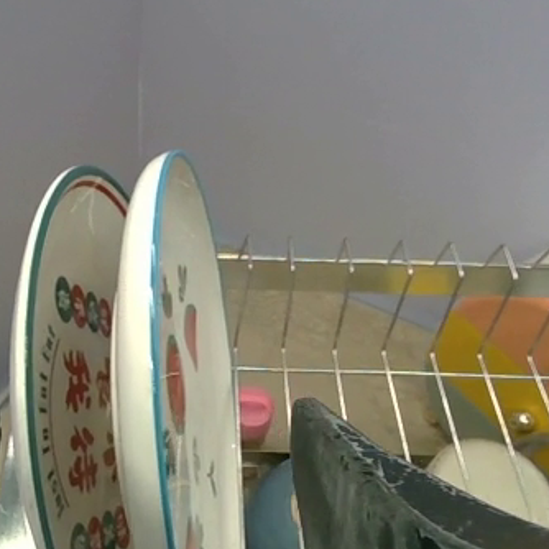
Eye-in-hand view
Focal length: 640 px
Query: my fingertips and the plate located at x=79, y=520: how far apart? (Unit: centimeters)
Result: 11.0 centimeters.
